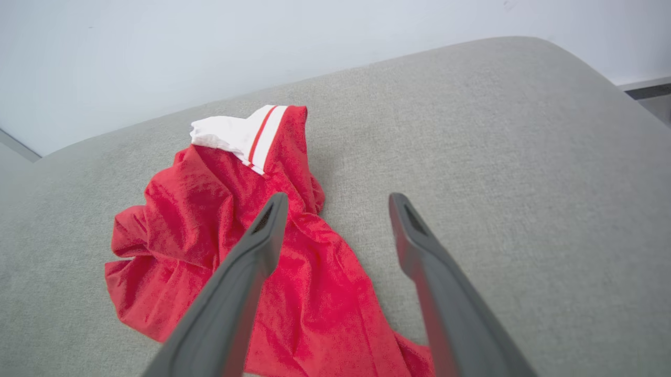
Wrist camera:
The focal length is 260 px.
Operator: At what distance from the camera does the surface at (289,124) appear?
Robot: 8.3 inches
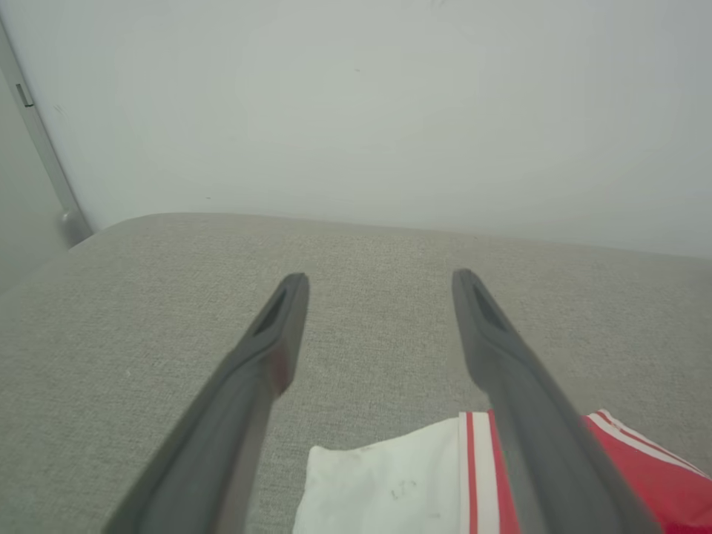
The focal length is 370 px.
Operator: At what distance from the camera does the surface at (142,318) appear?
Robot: 12.4 inches
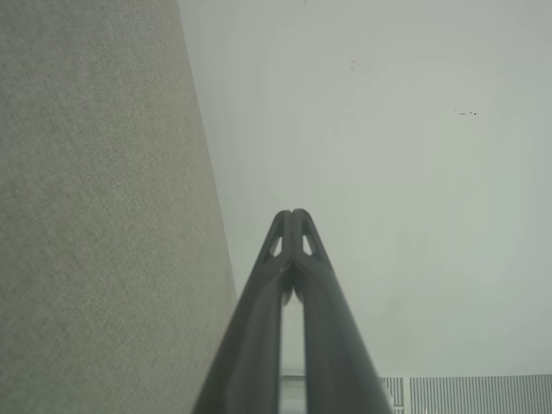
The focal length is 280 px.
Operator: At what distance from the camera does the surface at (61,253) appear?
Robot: 6.7 inches
